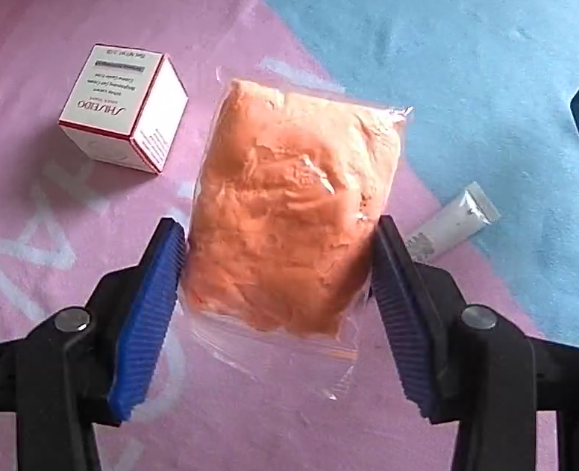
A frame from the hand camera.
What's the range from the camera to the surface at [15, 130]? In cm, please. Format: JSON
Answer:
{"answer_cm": 22.7}
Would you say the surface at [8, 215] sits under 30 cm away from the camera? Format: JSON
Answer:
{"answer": true}
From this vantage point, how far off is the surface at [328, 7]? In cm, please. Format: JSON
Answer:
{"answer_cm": 23.3}
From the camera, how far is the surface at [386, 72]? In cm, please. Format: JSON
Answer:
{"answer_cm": 22.1}
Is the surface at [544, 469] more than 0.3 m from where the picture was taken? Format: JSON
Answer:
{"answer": false}
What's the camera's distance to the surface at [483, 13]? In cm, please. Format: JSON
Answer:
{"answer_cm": 22.7}
